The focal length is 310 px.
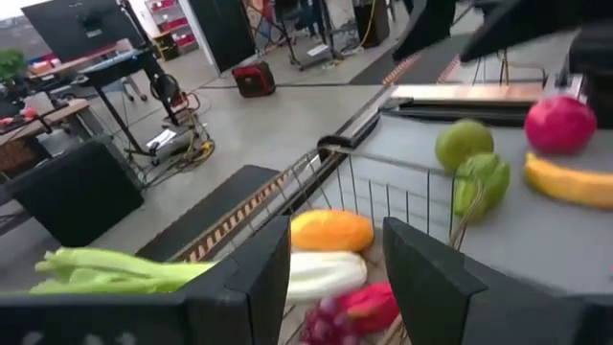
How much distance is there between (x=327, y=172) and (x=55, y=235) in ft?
7.717

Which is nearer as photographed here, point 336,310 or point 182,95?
point 336,310

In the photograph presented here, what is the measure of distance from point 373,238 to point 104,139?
8.238 feet

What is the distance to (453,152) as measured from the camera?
1.492ft

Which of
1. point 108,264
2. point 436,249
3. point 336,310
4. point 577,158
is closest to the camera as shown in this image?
point 436,249

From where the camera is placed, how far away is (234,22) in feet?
15.194

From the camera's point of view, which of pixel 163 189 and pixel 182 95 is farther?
pixel 182 95

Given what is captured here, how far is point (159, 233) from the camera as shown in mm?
2068

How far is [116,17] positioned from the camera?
102.88 inches

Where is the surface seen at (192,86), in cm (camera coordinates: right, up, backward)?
(-180.3, 136.3, -475.5)

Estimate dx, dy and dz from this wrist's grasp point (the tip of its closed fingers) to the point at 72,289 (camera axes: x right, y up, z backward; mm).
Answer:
(-178, -62, -108)

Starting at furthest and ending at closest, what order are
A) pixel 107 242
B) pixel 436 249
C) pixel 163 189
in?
pixel 163 189 > pixel 107 242 > pixel 436 249

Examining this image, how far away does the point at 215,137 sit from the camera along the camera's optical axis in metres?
3.175

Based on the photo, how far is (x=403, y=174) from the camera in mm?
515

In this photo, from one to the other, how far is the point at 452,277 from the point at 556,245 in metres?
0.370

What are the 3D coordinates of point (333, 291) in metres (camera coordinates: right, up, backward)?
(0.026, -0.123, -0.328)

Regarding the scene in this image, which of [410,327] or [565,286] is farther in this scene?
[565,286]

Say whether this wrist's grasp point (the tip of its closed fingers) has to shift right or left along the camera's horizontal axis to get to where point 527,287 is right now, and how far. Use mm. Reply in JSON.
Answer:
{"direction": "right", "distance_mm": 32}

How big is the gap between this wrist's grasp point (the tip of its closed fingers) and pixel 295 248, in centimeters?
26.7

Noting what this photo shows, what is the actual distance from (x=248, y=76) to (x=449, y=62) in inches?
86.38

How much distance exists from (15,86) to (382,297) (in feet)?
10.101

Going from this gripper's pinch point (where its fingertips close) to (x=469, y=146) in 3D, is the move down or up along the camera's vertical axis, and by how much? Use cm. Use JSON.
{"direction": "up", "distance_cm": 6.1}

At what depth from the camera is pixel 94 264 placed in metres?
0.262

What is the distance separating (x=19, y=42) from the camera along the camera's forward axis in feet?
8.379

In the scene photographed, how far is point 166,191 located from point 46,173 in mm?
772

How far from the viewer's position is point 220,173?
2.504m

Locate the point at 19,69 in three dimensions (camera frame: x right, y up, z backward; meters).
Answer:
(-2.019, 0.738, -2.145)
